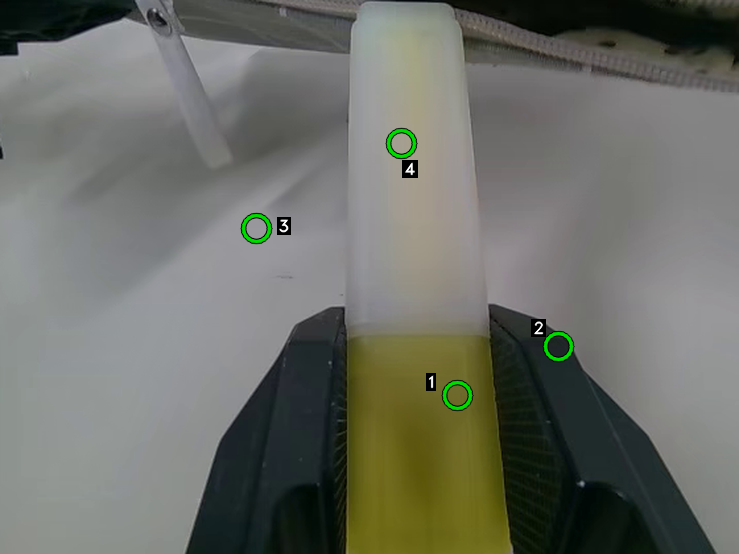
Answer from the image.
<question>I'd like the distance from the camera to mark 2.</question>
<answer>2.9 inches</answer>
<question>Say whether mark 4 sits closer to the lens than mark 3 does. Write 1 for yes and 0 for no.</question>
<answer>1</answer>
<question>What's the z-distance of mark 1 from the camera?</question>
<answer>3.2 inches</answer>
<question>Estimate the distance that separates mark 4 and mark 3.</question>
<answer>4.0 inches</answer>
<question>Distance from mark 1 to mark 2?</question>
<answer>0.7 inches</answer>
